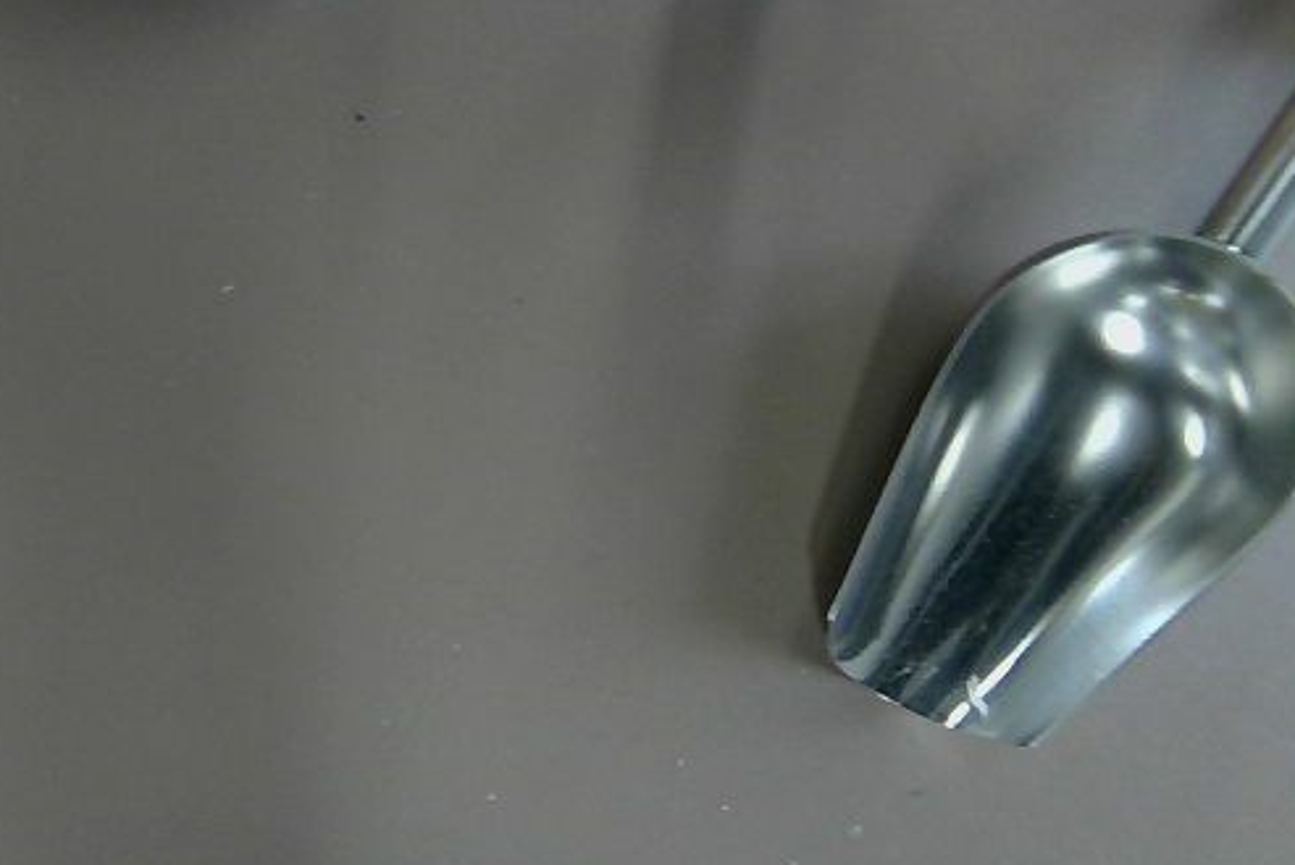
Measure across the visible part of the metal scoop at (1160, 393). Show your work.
Physical size ≈ 9.0 cm
Edges: (1030, 263), (1279, 512)
Size in the image = √((1279 − 1030)² + (512 − 263)²) = 352 px
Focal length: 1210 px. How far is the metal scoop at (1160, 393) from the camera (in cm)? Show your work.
Depth = focal length × physical size ÷ size in the image = 1210 × 9.0 ÷ 352 = 30.9 cm
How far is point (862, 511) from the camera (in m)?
0.334
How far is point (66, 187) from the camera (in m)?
0.307
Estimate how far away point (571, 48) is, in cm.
31.3
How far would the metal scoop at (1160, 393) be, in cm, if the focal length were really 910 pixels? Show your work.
Depth = focal length × physical size ÷ size in the image = 910 × 9.0 ÷ 352 = 23.3 cm
